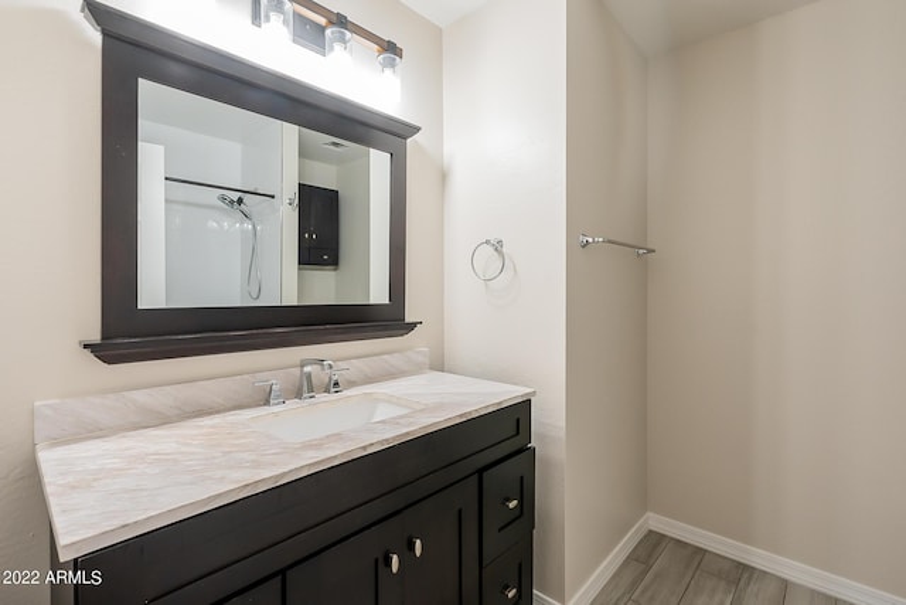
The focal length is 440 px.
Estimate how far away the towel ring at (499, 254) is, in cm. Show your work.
Edge pixels: (487, 238), (487, 283)
Physical span ≈ 17.9 cm
Span in pixels = 283 − 238 = 45 px
Distance = focal length × physical span / span in pixels = 440 × 17.9 / 45 = 175.0 cm
